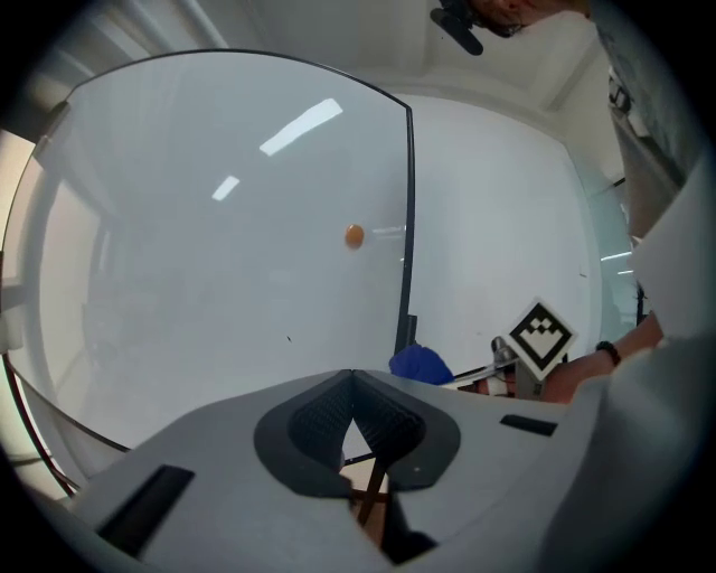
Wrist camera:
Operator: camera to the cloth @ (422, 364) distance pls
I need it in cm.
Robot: 20.4 cm
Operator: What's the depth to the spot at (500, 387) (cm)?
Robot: 14.2 cm
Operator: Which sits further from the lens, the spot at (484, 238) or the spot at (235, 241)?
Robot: the spot at (484, 238)
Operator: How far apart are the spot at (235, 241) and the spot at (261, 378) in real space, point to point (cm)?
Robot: 19.9 cm
